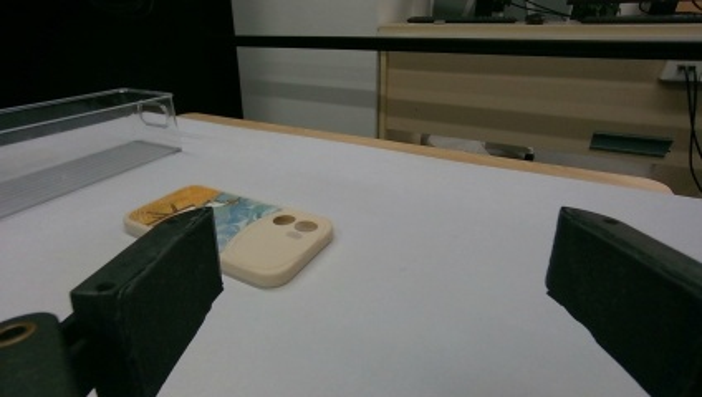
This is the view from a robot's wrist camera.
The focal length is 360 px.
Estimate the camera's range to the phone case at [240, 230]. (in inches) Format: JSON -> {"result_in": 10.8}
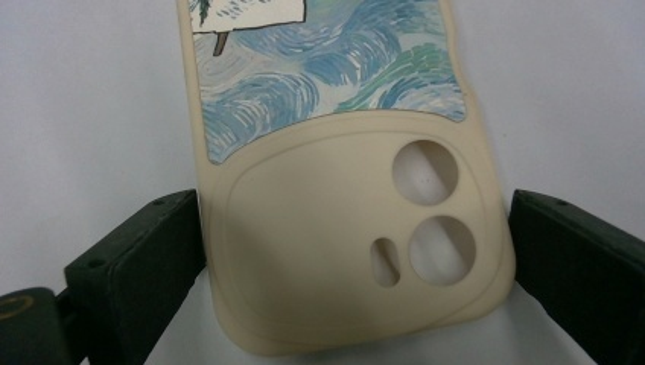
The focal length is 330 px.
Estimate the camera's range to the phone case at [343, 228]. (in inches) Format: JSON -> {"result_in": 3.6}
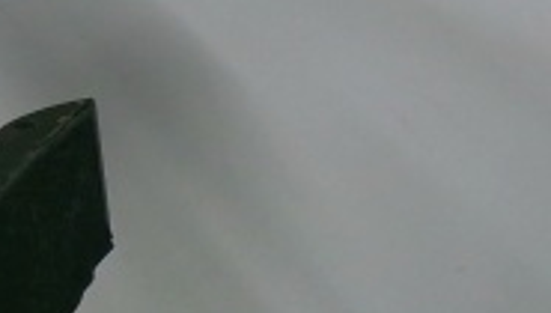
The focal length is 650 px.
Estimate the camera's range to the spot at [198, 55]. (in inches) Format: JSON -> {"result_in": 12.1}
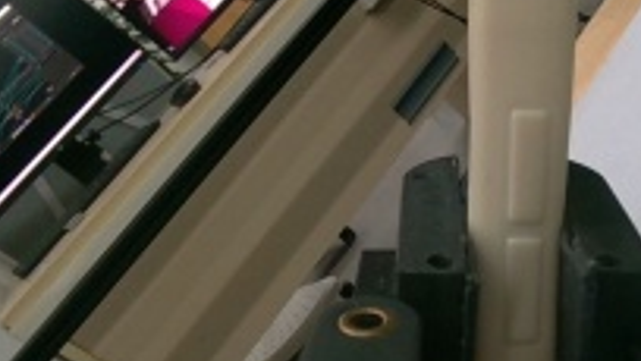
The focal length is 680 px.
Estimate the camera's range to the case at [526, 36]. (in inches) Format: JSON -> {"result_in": 3.1}
